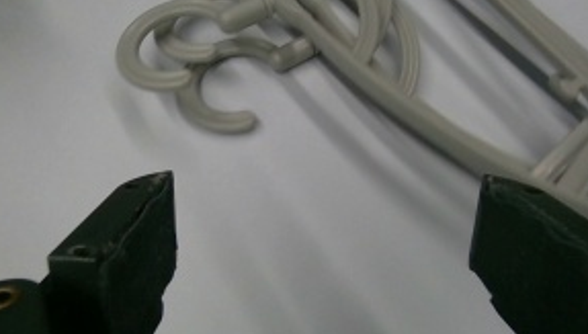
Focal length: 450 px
Of point column 521, row 265 and point column 210, row 246, nearest the camera position is point column 521, row 265.
Along the camera's viewing axis, point column 494, row 27 is 10.5 inches out.
Point column 210, row 246 lies at a distance from point column 263, row 62 of about 4.4 inches.
The distance from the camera to point column 263, row 62 comes out to 10.0 inches.
The depth of point column 89, row 302 is 2.6 inches.
Weighing point column 334, row 236 against point column 1, row 50 for camera distance, the nearer is point column 334, row 236.
Going straight from point column 334, row 236 to point column 89, row 302 covers 5.7 inches.
